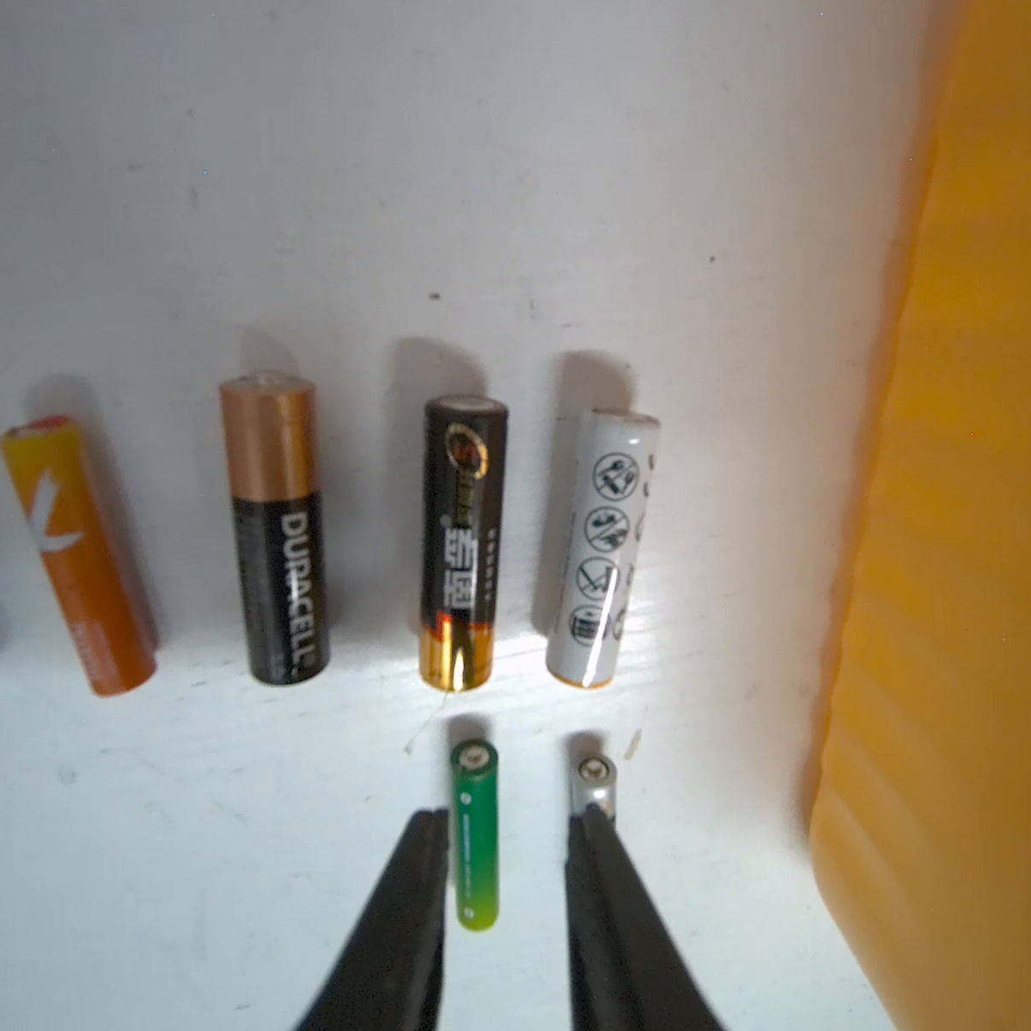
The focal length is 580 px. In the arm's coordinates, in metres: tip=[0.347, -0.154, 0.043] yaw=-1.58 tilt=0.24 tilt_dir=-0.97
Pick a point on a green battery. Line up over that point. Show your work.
Green battery: at (472, 757)
Spot straight below the gripper: (486, 710)
Gap right in the image ≈ -0.003 m
Gap up in the image ≈ -0.007 m
Image right, in the arm's axes = (cos(yaw), sin(yaw)) = (cos(-1.58), sin(-1.58)) = (-0.009, -1.000)
Image up, in the arm's axes = (-sin(yaw), cos(yaw)) = (1.000, -0.009)
Move = gap right · image right + gap up · image up = -0.003 · (-0.009, -1.000) + (-0.007) · (1.000, -0.009) = (-0.007, 0.003) m
Target = tip + move = (0.347, -0.154) + (-0.007, 0.003) = (0.340, -0.151) m
Length of the move = √((-0.007)² + 0.003²) = 0.008 m
Lined up to begin with (within 0.02 m)? 0.008 < 0.02, so yes
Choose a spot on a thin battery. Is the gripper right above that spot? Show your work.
Thin battery: at (277, 539)
Spot straight below the gripper: (486, 710)
Gap right in the image ≈ -0.033 m
Gap up in the image ≈ 0.046 m
Image right, in the arm's axes = (cos(yaw), sin(yaw)) = (cos(-1.58), sin(-1.58)) = (-0.009, -1.000)
Image up, in the arm's axes = (-sin(yaw), cos(yaw)) = (1.000, -0.009)
Move = gap right · image right + gap up · image up = -0.033 · (-0.009, -1.000) + 0.046 · (1.000, -0.009) = (0.046, 0.033) m
Target = tip + move = (0.347, -0.154) + (0.046, 0.033) = (0.393, -0.121) m
Length of the move = √(0.046² + 0.033²) = 0.057 m
Lined up (within 0.02 m)? 0.057 ≥ 0.02, so no
